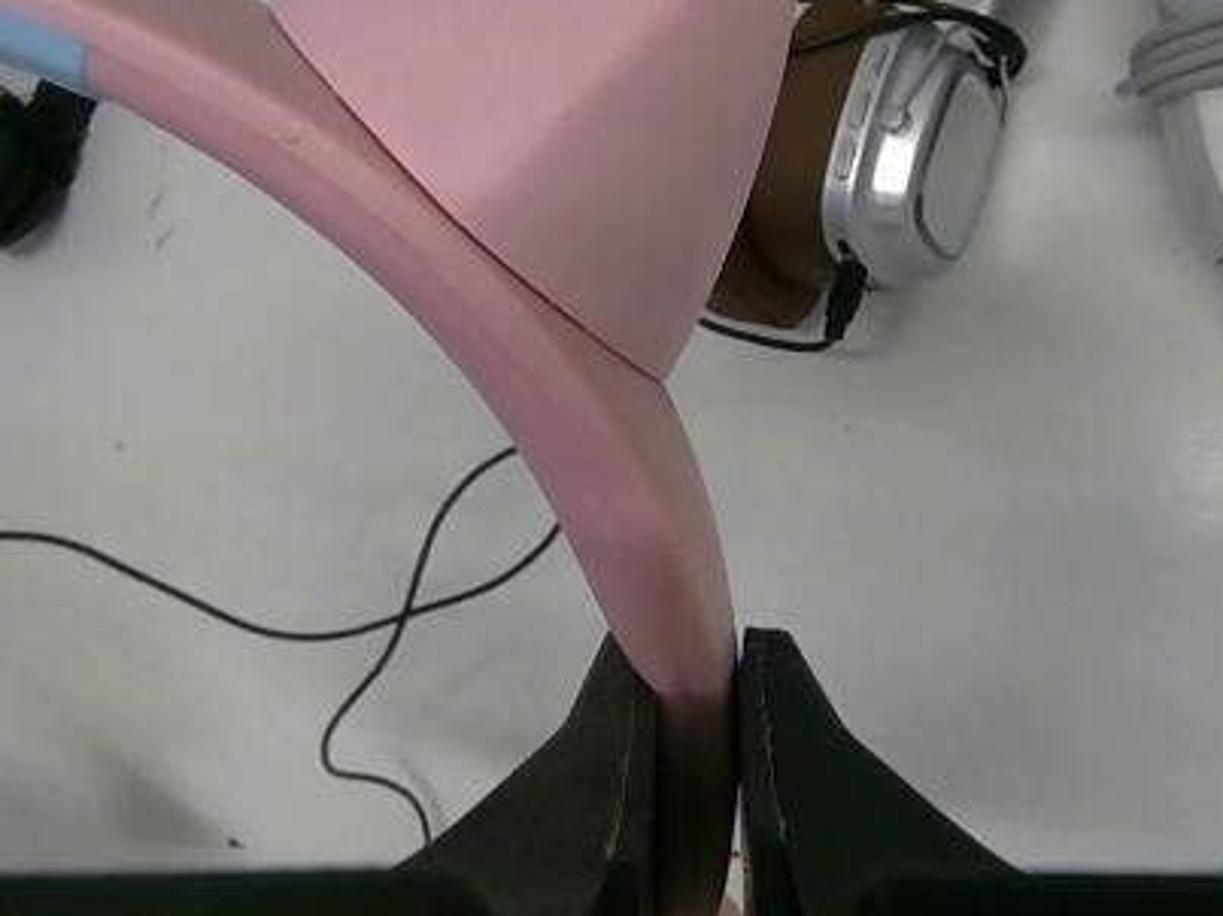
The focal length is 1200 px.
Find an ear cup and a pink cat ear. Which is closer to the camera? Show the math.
Ear cup: pixel (781, 265), depth ≈ 32.6 cm
Pink cat ear: pixel (565, 53), depth ≈ 10.3 cm
Compare the depths: 10.3 < 32.6
Closer: pink cat ear
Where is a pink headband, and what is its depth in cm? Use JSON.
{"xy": [511, 104], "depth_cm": 10.1}
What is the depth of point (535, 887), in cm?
7.1
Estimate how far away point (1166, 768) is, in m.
0.327
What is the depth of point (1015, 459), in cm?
34.7
